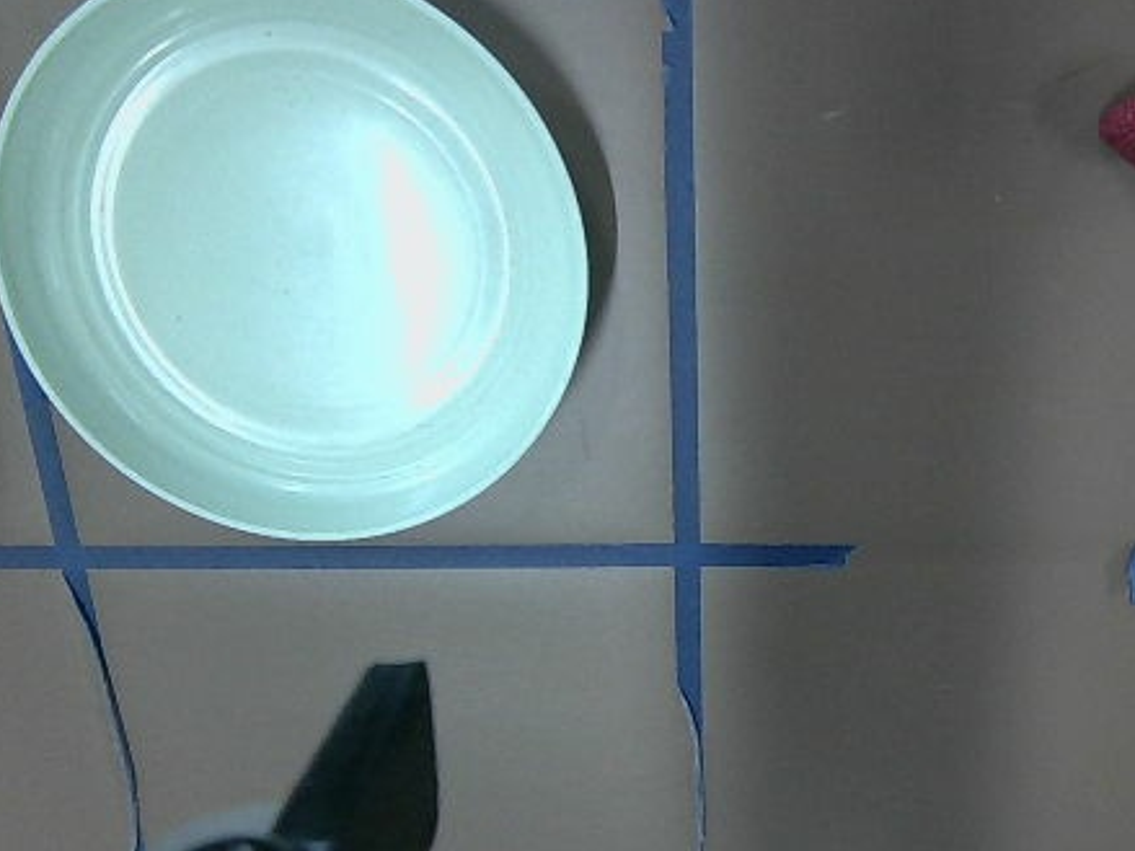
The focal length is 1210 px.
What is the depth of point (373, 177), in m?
0.405
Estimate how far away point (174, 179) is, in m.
0.406
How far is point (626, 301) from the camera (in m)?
0.424
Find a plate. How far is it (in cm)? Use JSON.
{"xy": [290, 249], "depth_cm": 41.5}
